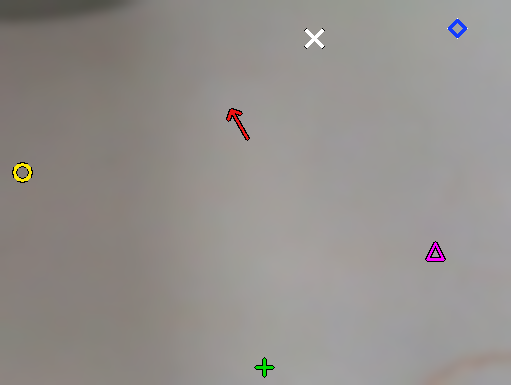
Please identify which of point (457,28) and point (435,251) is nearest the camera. Going with point (435,251).
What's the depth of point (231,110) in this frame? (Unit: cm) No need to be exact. I'd estimate 22 cm.
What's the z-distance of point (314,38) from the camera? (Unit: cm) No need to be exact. Maybe 24 cm.
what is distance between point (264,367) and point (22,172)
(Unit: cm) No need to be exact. Somewhere around 8 cm.
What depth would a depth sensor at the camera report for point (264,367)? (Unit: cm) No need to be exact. Roughly 18 cm from the viewpoint.
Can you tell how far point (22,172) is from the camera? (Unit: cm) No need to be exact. That's 20 cm.
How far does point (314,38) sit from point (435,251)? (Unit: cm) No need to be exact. approx 8 cm
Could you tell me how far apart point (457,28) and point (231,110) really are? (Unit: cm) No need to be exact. 9 cm or so.
